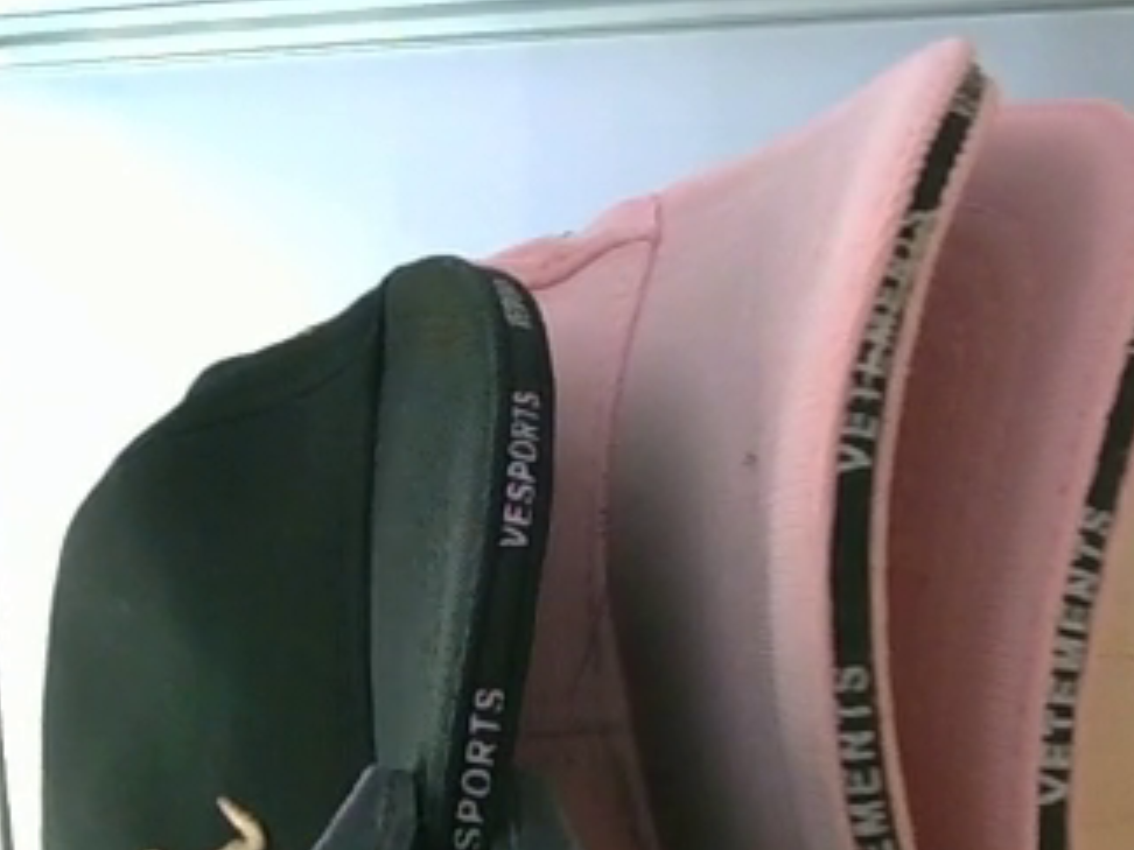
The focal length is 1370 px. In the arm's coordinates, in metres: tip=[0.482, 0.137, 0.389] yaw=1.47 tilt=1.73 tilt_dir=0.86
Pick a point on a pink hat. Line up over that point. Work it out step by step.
Pink hat: pixel (733, 690)
Spot straight below the gripper: (758, 821)
Error right in the picture: about 0.001 m
Error up in the picture: about -0.014 m (measured parallel to the ground, though from here the point appears above the landing spot)
Picture right, in the arm's axes = (cos(yaw), sin(yaw)) = (cos(1.47), sin(1.47)) = (0.101, 0.995)
Picture up, in the arm's axes = (-sin(yaw), cos(yaw)) = (-0.995, 0.101)
Move = error right * picture right + error up * picture up = 0.001 * (0.101, 0.995) + (-0.014) * (-0.995, 0.101) = (0.014, 0.000) m
New position = tip + move = (0.482, 0.137) + (0.014, 0.000) = (0.496, 0.137) m
Length of the move = sqrt(0.014^2 + 0.000^2) = 0.014 m
Lined up before moving (within 0.02 m)? 0.014 < 0.02, so yes
